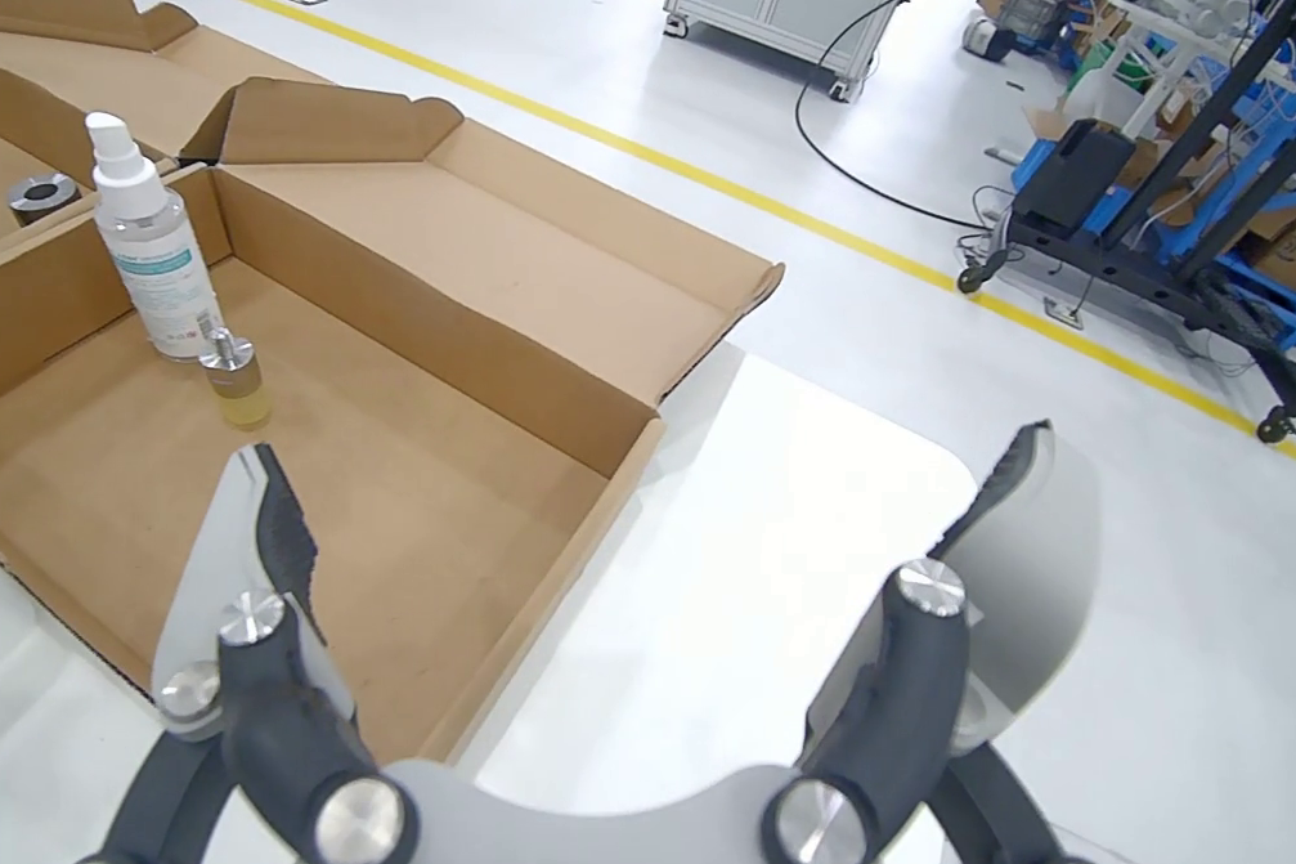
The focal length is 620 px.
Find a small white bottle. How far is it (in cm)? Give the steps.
Location: (144, 224)
Endpoints: (110, 252), (187, 216)
Apparent size = √((187 − 110)² + (252 − 216)²) = 85 px
Real size ≈ 4.2 cm
Distance = focal length × real size / apparent size = 620 × 4.2 / 85 = 30.6 cm
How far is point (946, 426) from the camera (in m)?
1.355
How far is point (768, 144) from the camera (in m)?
2.148
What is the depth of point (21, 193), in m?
0.351
